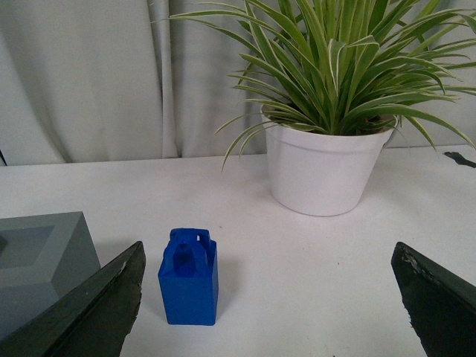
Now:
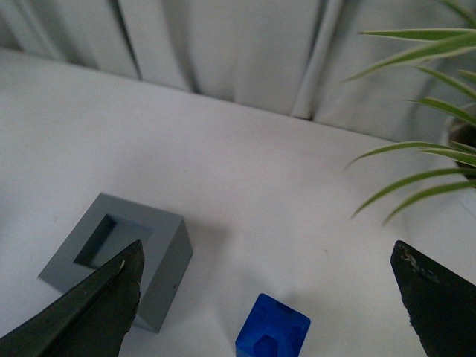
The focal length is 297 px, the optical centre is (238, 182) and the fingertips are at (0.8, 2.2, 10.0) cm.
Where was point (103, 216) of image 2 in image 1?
out of view
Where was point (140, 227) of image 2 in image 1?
[39, 231]
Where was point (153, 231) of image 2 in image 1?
[53, 228]
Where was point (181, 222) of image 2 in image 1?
[81, 217]
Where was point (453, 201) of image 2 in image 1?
[281, 145]
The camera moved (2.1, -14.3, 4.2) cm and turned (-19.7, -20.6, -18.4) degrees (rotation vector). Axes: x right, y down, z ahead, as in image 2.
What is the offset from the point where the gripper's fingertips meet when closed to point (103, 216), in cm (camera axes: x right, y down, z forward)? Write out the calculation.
In image 1: out of view, so can't triangulate
Depth ≈ 27.3 cm
Right of the camera = (x - centre x) * depth / focal length = (103 - 238) * 27.3 / 297 = -12.4 cm
Down from the camera = (y - centre y) * depth / focal length = (216 - 182) * 27.3 / 297 = 3.1 cm
From the fingertips = (right, down, depth) - fingertips = (-12.4, 3.1, 27.3) - (0.8, 2.2, 10.0) = (-13.2, 0.9, 17.3) cm
Is that point where the fingertips would close? no
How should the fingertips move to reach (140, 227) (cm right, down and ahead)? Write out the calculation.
In image 1: (39, 231)
Lens distortion: small
With the camera's turn undone = (39, 231) rotated by (19.7, 20.6, 18.4) degrees = (175, 87)
Shift in y = 87 - 227 = -140 px
Pixels from centre = 87 - 182 = -95 px
Depth = (focal length * move down - pixels from centre * move ahead) / shift = (297 * (-14.3) - (-95) * 4.2) / (-140) = (-4247.1 - (-399)) / (-140) = -3848.1 / (-140) = 27.5 cm
Right of the camera = (x - centre x) * depth / focal length = (140 - 238) * 27.5 / 297 = -9.1 cm
Down from the camera = (y - centre y) * depth / focal length = (227 - 182) * 27.5 / 297 = 4.2 cm
From the fingertips = (right, down, depth) - fingertips = (-9.1, 4.2, 27.5) - (0.8, 2.2, 10.0) = (-9.9, 2.0, 17.5) cm
Is that point where the fingertips would close? no
